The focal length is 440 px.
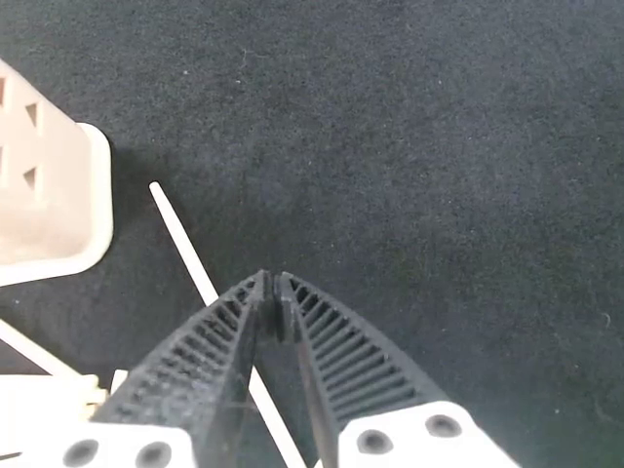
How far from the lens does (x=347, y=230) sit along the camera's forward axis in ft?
0.584

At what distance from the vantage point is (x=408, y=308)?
0.548 ft

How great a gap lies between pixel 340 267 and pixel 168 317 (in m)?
0.073

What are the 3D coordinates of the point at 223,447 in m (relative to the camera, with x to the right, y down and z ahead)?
(-0.016, 0.043, 0.088)

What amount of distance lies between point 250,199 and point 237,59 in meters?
0.069

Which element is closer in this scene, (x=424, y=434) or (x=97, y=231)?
(x=424, y=434)

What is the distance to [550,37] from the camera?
185 mm

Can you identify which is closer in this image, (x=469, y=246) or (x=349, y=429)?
(x=349, y=429)

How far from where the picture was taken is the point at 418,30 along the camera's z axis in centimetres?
19.5

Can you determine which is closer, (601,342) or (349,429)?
(349,429)

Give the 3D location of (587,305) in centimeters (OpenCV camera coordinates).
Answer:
(10.0, 2.8, 15.7)

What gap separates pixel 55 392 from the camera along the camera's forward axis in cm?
17.7

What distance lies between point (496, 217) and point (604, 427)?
0.259 ft

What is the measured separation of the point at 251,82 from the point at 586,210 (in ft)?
0.483

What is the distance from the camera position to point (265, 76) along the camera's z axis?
0.202 meters

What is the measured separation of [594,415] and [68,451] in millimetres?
158

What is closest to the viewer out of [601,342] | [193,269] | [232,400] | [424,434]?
[424,434]

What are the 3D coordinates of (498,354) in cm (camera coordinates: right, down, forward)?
(6.8, 4.5, 15.8)

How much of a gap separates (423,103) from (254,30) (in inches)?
3.41

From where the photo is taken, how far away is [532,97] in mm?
180

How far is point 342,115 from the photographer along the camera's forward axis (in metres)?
0.191

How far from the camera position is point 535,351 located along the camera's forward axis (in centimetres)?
15.7

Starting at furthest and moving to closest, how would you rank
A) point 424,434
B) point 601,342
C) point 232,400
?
point 601,342
point 232,400
point 424,434
